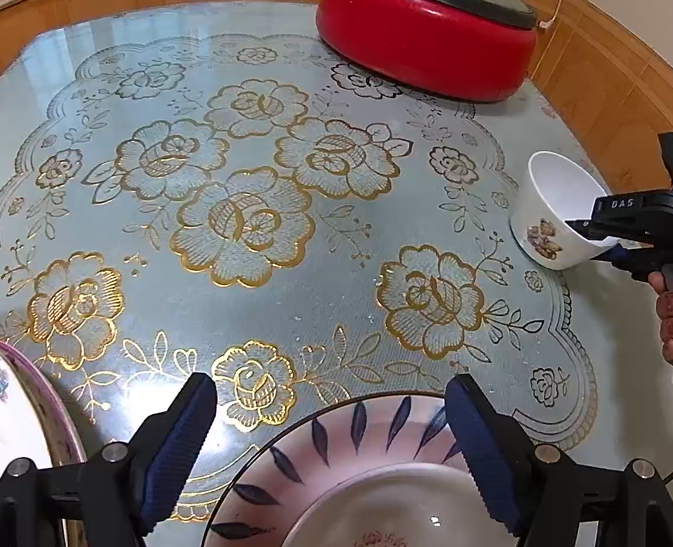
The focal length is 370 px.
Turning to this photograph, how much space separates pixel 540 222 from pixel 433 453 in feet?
0.638

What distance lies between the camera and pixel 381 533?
15.0 cm

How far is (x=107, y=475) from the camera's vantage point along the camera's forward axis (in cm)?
6.1

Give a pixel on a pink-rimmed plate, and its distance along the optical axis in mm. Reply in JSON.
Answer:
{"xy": [47, 399], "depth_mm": 144}

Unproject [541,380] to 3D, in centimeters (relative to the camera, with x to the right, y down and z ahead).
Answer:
(15.4, 7.9, 23.6)

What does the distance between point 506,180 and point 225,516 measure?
0.369 m

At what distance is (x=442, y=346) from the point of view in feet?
0.782

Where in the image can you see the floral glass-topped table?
(244,197)

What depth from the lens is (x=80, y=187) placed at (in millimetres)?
256

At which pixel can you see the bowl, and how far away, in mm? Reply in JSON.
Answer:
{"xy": [553, 215], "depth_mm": 239}

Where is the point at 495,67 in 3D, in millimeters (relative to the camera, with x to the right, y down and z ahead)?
(191, -246, 357)

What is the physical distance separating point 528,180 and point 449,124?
152 millimetres

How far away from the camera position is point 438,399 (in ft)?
0.525

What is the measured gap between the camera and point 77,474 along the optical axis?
0.199ft

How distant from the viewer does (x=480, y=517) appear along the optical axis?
0.448 ft

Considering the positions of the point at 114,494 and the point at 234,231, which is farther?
the point at 234,231

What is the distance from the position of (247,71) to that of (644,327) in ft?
1.723

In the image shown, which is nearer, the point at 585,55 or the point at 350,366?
the point at 350,366

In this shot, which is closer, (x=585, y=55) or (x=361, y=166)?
(x=361, y=166)

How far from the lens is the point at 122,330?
20.6cm
